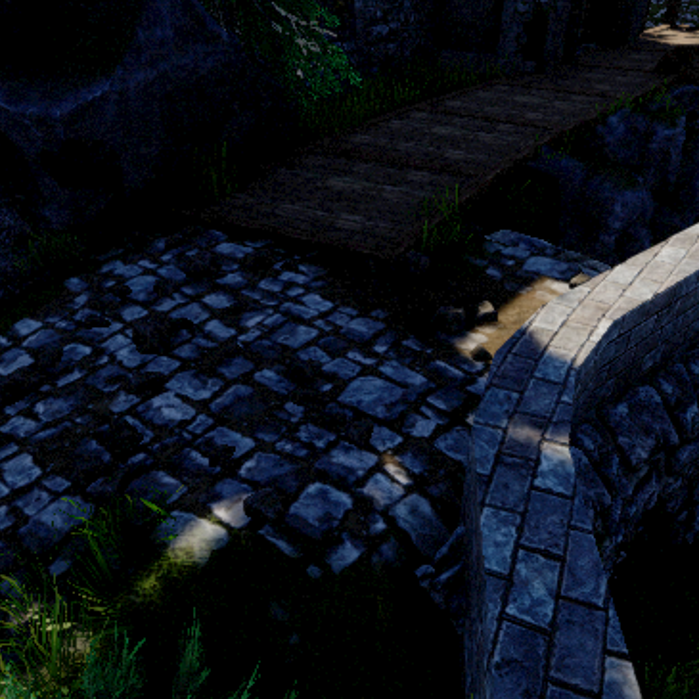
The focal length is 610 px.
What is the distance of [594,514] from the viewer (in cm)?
389

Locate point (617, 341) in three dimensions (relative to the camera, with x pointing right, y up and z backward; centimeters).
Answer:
(181, 3, -418)

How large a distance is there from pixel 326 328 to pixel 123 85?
3.05 metres

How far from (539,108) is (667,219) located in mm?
3030

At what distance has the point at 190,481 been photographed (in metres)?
3.63

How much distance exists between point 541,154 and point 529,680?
881 cm

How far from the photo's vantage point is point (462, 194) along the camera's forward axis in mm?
7659

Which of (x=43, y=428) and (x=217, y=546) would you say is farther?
(x=43, y=428)

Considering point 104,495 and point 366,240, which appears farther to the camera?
point 366,240

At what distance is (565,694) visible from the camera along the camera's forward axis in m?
1.91

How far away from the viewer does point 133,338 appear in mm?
5089

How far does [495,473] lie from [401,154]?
287 inches

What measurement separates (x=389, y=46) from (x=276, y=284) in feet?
34.9

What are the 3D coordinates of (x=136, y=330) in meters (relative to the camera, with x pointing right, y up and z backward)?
(-1.74, 0.13, -5.04)

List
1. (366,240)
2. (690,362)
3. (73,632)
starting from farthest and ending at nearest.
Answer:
1. (366,240)
2. (690,362)
3. (73,632)

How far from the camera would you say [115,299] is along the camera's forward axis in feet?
18.8

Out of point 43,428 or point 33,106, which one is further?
point 33,106

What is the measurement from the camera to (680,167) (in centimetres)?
1090

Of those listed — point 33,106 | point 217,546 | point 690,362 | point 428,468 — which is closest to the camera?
point 217,546

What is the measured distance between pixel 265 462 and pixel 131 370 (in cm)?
162

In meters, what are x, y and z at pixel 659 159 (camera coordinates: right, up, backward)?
(4.74, 2.83, -9.75)

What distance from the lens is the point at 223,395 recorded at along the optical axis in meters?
4.42

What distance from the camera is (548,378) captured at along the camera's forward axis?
345 cm
